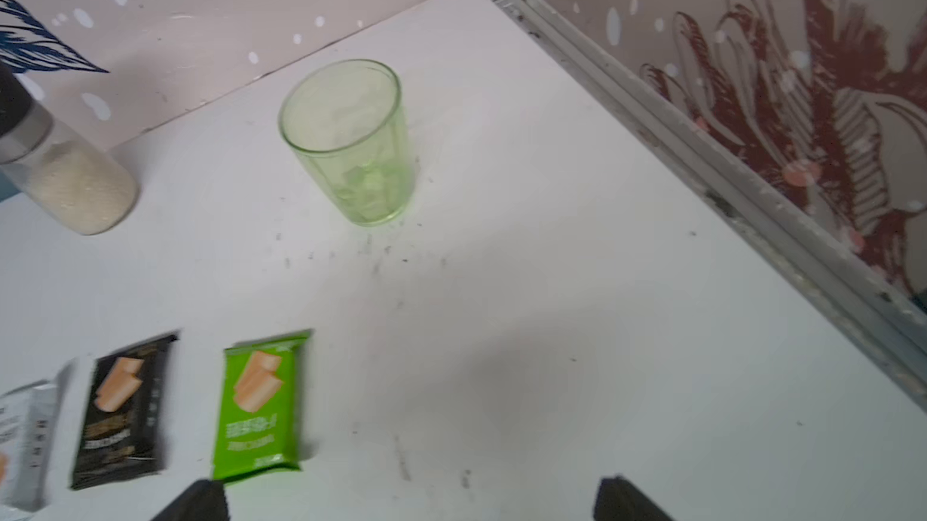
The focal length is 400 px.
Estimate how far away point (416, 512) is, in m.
0.192
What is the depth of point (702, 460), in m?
0.182
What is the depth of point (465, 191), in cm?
28.3
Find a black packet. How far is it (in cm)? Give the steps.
Pixel: (120, 451)
Opposite edges: (86, 407), (159, 415)
Size in pixels = √((159 − 86)² + (415 − 407)²) = 73 px
Physical size ≈ 4.4 cm
Depth = focal length × physical size / size in pixels = 400 × 4.4 / 73 = 24.1 cm
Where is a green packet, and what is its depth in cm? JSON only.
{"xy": [256, 446], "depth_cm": 20.9}
